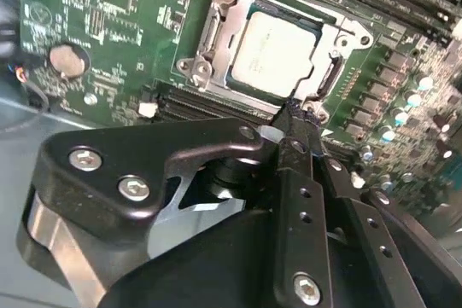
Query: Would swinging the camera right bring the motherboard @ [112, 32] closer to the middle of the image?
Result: no
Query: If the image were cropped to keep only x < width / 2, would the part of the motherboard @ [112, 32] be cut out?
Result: no
